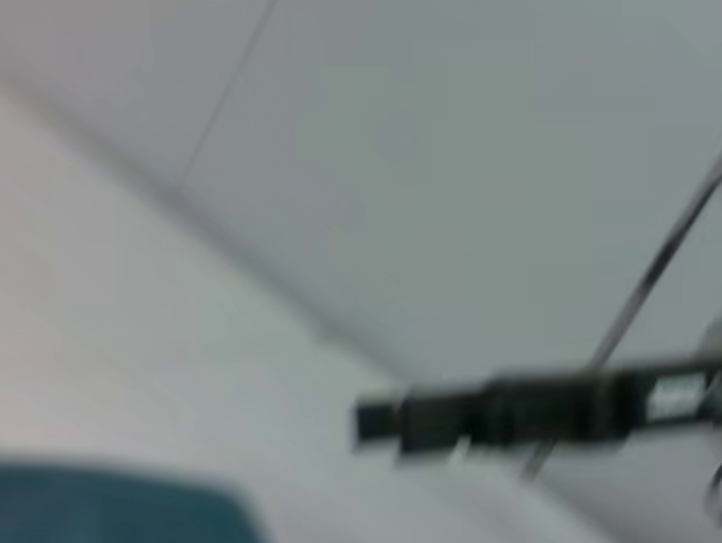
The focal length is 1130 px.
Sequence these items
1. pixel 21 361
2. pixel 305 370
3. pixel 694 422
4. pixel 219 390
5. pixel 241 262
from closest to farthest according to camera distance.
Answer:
pixel 694 422, pixel 21 361, pixel 219 390, pixel 305 370, pixel 241 262

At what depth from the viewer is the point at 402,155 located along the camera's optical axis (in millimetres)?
885

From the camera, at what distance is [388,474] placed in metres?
0.720

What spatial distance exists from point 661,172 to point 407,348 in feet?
0.775

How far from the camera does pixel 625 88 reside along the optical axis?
798 mm

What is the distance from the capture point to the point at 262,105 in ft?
3.099

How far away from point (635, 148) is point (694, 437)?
206 millimetres

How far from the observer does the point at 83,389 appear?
23.90 inches

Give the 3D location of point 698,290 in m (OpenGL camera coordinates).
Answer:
(0.232, -0.013, -0.777)

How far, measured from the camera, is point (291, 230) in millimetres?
932

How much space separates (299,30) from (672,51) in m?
0.305

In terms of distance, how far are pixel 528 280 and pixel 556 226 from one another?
45 mm

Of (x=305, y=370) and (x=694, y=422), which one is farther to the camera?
(x=305, y=370)

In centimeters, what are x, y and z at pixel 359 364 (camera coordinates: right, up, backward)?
(-0.1, -7.4, -89.7)

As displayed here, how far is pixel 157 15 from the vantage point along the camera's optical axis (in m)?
0.988

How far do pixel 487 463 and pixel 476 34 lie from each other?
0.321m

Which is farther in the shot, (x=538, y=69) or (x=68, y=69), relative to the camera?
(x=68, y=69)

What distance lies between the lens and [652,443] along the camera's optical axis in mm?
797

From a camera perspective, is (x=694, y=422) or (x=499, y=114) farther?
(x=499, y=114)

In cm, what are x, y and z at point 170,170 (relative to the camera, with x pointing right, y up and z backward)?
(-16.3, 8.7, -98.6)

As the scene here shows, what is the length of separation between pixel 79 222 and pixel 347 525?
35.5 centimetres

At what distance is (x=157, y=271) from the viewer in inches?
33.57

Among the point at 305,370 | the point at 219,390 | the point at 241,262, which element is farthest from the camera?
the point at 241,262
